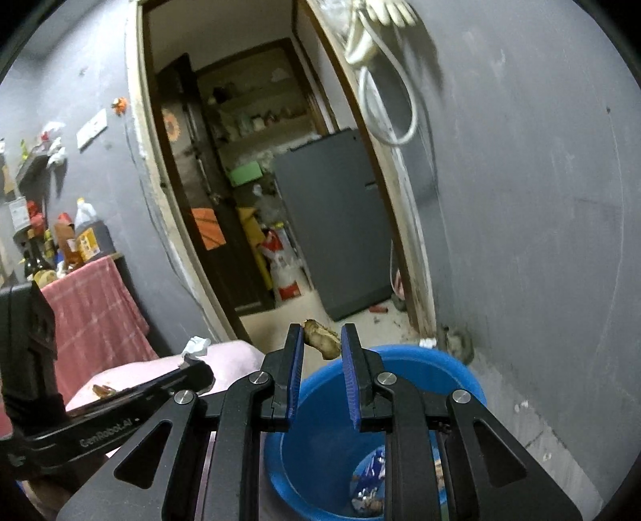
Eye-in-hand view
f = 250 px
### What's the camera depth reading for point (407, 371)? Report lengths in inches. Number only.
12.6

### From the camera's point of view, is point (486, 166) or point (376, 314) farther away?
point (376, 314)

### nearer the camera? point (381, 451) or point (329, 88)
point (381, 451)

